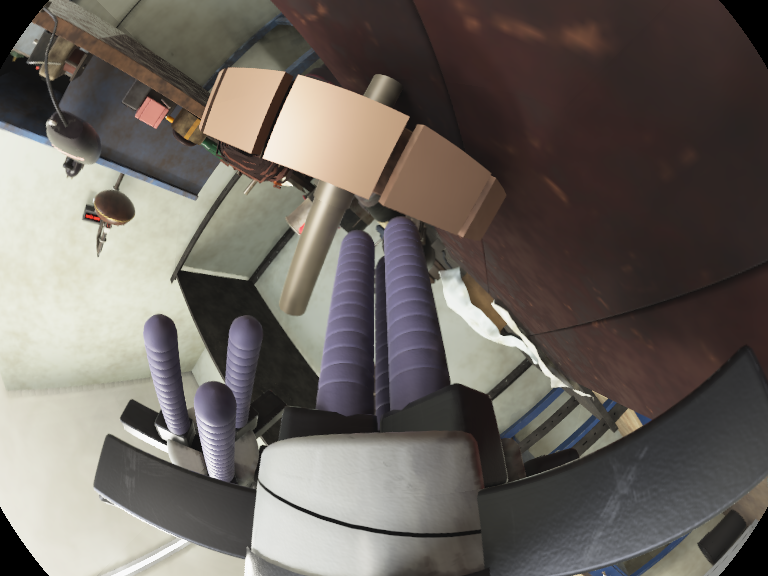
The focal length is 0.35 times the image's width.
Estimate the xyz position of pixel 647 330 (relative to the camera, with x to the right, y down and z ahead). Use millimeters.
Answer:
(116, 19, 75)

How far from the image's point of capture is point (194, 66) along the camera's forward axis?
0.563m

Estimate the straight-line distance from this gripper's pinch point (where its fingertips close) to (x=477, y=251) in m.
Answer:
0.174

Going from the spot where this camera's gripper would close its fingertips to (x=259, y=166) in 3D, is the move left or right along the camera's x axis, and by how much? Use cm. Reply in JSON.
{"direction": "left", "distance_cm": 3.3}

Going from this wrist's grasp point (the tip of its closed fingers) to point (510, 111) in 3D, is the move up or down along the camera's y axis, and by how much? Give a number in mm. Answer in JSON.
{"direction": "up", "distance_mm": 31}

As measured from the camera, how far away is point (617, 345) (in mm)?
114

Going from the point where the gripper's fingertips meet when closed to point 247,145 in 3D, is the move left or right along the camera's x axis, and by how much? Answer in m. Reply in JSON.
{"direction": "left", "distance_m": 0.033}

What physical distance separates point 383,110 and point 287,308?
0.392 ft

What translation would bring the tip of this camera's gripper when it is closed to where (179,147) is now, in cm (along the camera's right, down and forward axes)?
(-48.4, -30.9, 29.9)

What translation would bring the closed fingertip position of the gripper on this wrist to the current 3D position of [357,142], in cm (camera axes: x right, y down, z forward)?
(-0.5, -0.8, -8.6)

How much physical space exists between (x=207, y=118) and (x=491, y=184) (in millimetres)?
92

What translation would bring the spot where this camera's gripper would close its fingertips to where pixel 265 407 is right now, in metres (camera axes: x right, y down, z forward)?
(-0.098, 0.124, 0.053)

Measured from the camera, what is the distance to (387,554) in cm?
2.3

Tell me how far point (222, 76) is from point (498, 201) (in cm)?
10.3

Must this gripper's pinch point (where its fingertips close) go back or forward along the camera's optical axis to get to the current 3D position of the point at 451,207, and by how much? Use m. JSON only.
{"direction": "back", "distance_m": 0.069}

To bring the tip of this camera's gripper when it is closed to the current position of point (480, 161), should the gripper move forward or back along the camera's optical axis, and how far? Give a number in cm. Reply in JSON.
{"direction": "back", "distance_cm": 2.9}

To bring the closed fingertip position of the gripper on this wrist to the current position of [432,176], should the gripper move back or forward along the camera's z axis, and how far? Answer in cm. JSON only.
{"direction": "back", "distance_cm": 7.8}

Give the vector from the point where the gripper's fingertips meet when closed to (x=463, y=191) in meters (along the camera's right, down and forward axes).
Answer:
(0.022, -0.002, -0.071)

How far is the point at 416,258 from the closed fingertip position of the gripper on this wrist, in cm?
4.4

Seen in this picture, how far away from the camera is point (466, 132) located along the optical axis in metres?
0.097
